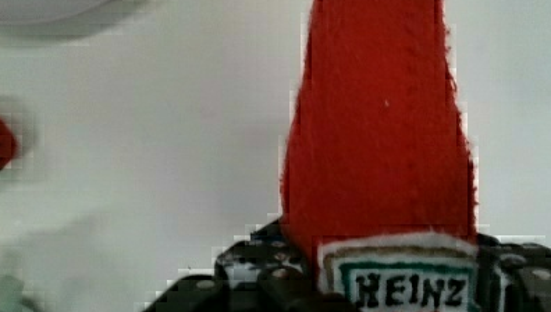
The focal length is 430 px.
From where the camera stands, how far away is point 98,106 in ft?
0.973

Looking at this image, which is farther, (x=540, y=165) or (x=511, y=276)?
(x=540, y=165)

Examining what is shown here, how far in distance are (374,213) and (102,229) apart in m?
0.224

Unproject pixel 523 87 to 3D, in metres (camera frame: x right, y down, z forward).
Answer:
(0.165, -0.046, 0.284)

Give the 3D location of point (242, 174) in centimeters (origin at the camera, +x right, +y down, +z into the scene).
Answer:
(-2.2, 1.2, 28.5)

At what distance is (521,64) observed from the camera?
286 mm

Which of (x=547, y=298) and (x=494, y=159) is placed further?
(x=494, y=159)

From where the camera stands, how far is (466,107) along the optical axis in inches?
11.24

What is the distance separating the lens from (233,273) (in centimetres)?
11.2

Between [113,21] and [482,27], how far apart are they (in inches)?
9.99

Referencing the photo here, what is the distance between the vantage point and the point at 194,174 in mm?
288

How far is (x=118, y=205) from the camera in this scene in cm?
28.9

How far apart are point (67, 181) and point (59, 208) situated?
0.018 m

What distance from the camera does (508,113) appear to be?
28.3 centimetres

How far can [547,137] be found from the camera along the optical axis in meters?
0.280

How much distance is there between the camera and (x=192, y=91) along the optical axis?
0.964 feet

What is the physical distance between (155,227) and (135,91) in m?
0.094

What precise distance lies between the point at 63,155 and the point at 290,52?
0.556 ft

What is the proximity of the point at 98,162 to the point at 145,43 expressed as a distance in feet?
0.287

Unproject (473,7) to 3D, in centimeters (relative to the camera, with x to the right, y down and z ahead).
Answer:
(13.5, -10.1, 29.2)
